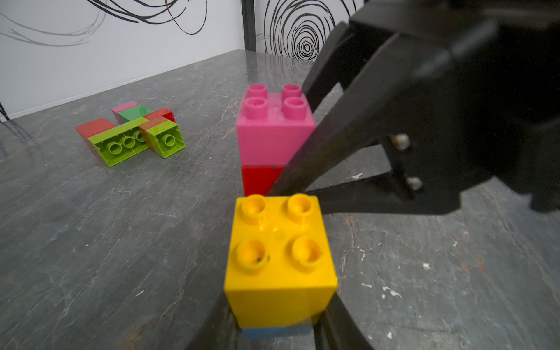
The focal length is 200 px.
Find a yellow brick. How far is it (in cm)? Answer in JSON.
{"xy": [281, 285], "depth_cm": 5.6}
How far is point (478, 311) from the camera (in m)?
0.135
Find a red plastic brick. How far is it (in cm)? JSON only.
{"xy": [259, 178], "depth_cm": 9.3}
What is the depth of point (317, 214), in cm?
7.2
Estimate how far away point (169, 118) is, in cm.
27.6
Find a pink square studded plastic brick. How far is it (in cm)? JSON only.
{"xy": [275, 118], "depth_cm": 8.1}
